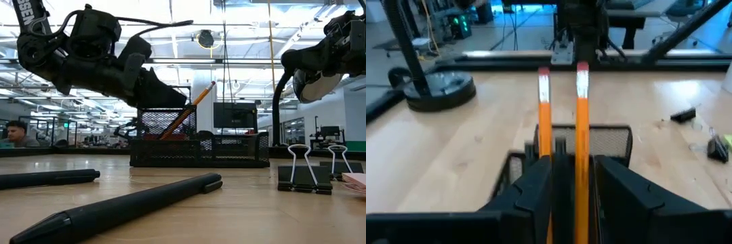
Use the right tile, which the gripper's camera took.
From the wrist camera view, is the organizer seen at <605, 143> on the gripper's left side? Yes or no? No.
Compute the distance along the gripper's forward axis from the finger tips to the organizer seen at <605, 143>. 12 centimetres.
